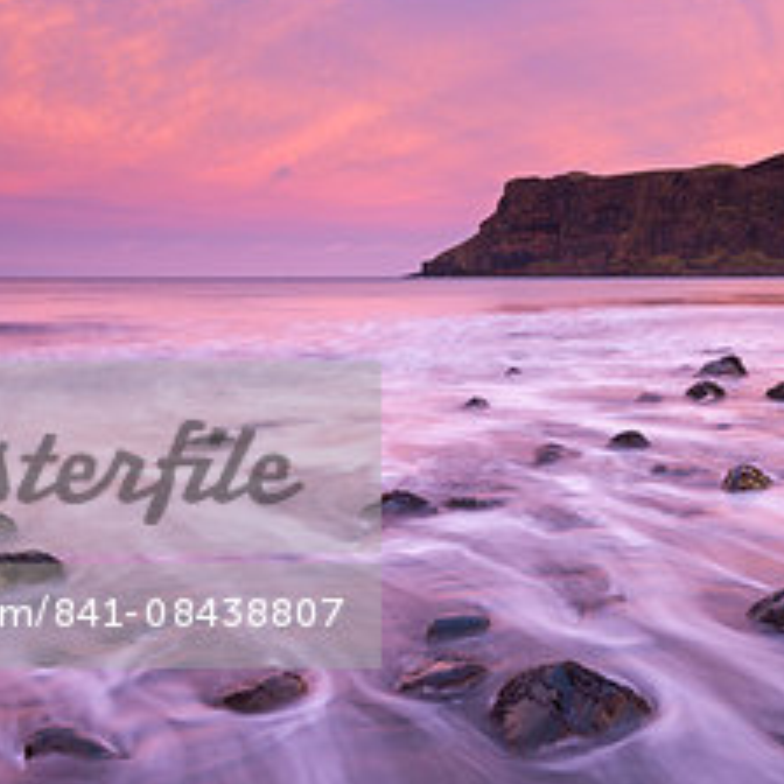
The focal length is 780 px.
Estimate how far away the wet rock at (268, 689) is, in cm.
269.3
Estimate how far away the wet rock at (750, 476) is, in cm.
516.6
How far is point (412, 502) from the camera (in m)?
4.918
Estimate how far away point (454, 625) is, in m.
3.215
